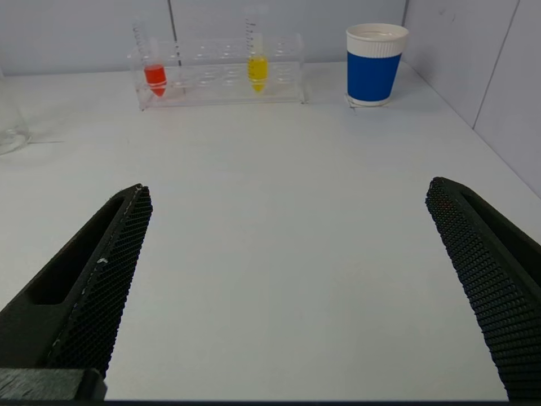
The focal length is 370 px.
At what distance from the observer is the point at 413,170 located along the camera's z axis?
0.385 meters

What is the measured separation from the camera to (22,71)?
26.25 inches

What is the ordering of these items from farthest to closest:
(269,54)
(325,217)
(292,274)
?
(269,54) → (325,217) → (292,274)

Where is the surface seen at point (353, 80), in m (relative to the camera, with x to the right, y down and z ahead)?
(0.111, -0.163, 0.495)

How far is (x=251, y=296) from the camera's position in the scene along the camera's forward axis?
0.855 ft

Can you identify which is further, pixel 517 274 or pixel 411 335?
pixel 411 335

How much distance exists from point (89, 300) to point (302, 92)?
501 millimetres

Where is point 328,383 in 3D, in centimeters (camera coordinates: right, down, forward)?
(3.4, 10.4, 21.0)

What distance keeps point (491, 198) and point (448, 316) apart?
155 millimetres

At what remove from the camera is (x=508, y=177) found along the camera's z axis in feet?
1.212

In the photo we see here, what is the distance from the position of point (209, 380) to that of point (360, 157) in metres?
0.281

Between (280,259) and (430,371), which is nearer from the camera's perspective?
(430,371)

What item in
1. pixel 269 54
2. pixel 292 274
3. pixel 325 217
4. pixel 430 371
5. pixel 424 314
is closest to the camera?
pixel 430 371

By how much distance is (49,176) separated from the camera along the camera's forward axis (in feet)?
1.290

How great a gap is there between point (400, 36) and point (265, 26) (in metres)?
0.274

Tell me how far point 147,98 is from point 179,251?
316 mm

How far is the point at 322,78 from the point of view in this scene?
0.601 m

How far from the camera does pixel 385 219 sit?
0.324 metres

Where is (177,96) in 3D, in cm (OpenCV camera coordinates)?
(-13.6, -15.7, 53.6)

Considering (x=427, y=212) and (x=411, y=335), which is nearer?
(x=411, y=335)

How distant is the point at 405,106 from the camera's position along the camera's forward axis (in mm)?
505

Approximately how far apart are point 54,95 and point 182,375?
544 mm

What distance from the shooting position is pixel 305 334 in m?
0.236
